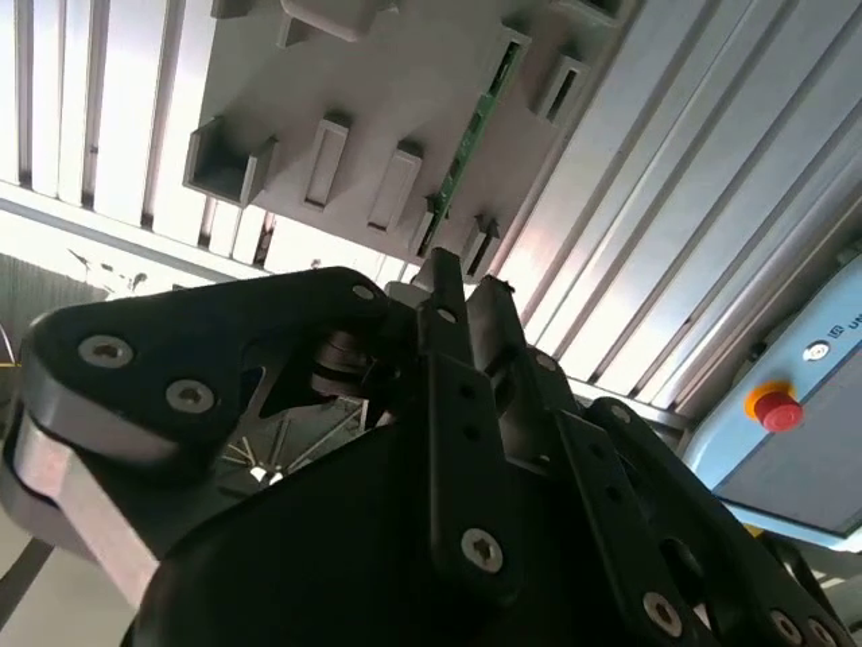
- Splitting the image with a vertical line between the red button at (776,410) and the grey slot block at (399,178), is the grey slot block at (399,178) in the right or left part?
- left
- Of the two ends of the x-interval covering the red button at (776,410) and the grey slot block at (399,178), which, left or right, is set by the grey slot block at (399,178)?
- left
